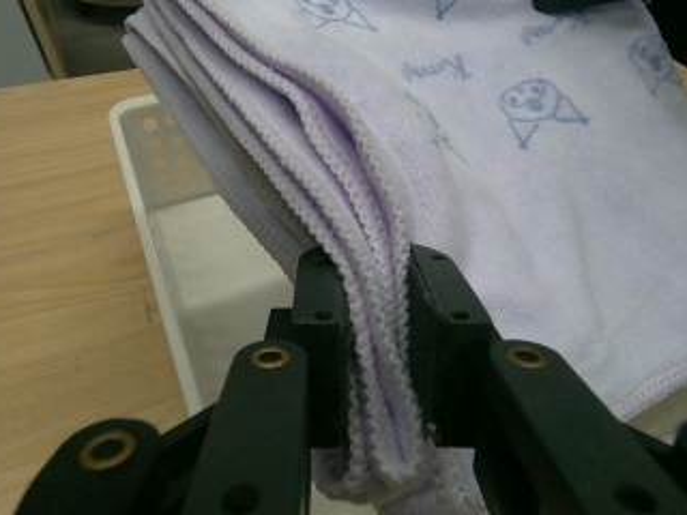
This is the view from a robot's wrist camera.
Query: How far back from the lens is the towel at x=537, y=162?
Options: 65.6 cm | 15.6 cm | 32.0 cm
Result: 15.6 cm
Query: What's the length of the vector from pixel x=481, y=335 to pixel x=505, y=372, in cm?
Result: 0.9 cm
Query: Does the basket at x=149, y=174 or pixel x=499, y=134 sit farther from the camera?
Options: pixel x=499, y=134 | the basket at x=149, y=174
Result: the basket at x=149, y=174
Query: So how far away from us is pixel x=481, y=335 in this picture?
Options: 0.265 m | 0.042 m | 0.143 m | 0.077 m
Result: 0.077 m
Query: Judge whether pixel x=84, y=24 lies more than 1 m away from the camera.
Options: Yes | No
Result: Yes
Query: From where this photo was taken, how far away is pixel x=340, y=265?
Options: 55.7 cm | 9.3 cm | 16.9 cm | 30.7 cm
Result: 9.3 cm
